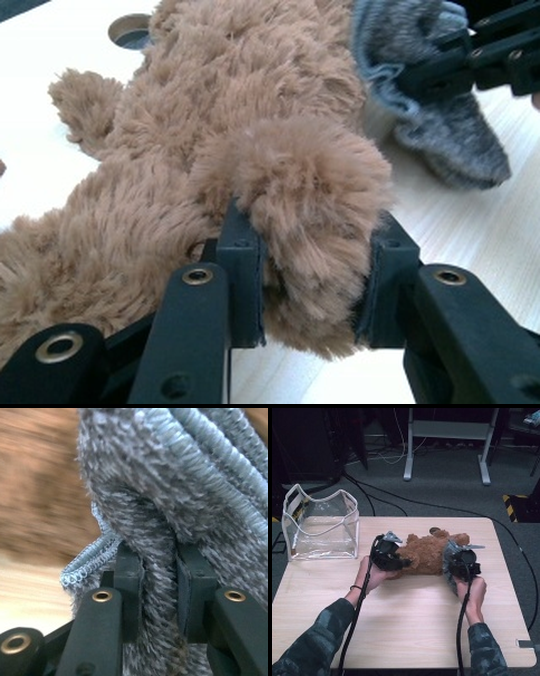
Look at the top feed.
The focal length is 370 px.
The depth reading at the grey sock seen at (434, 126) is 21 cm.
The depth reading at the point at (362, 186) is 9 cm.
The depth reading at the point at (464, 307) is 6 cm.
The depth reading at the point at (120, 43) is 33 cm.
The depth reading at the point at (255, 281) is 8 cm.
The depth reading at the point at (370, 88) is 21 cm.
